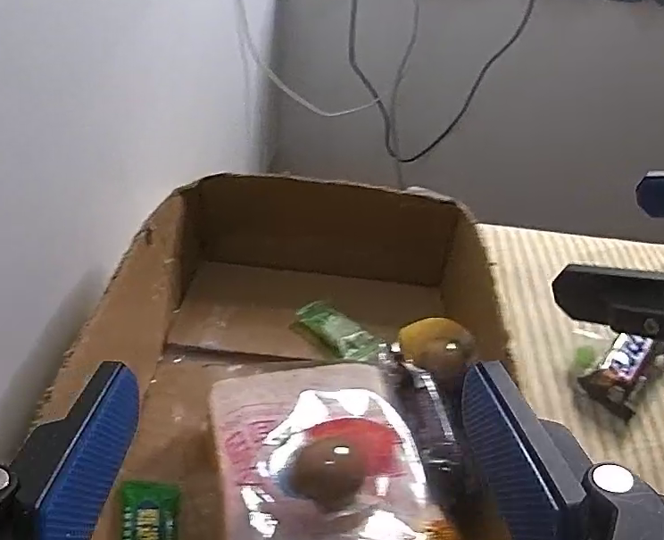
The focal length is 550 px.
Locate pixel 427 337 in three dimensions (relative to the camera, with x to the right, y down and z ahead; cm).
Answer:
(4.6, 3.3, 26.1)

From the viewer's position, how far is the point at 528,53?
0.627 metres

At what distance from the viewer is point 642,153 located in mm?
679

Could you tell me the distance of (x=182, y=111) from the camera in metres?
0.386

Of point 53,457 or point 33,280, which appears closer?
point 53,457

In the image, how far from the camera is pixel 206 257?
341mm

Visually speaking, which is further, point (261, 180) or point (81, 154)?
point (261, 180)

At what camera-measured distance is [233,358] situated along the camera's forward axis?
279 mm

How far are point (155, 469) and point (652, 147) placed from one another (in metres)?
0.746

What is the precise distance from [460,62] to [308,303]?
468mm

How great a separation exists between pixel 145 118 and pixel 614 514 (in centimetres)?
32.8

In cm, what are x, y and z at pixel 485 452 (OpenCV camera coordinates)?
(3.1, 3.7, 10.4)

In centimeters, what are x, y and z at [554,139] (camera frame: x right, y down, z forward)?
(30.9, -17.3, 69.3)

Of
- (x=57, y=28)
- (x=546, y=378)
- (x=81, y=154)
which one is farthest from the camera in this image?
(x=546, y=378)

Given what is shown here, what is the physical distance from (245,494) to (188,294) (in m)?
0.157

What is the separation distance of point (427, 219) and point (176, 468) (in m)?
0.195

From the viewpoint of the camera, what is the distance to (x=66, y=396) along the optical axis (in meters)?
0.187

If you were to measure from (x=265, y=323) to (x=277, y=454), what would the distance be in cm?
12.6

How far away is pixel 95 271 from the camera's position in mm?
287

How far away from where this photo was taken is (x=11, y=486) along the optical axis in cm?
6.9

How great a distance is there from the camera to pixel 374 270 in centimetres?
34.0

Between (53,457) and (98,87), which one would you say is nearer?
(53,457)

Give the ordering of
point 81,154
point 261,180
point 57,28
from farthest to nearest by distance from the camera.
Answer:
point 261,180 → point 81,154 → point 57,28
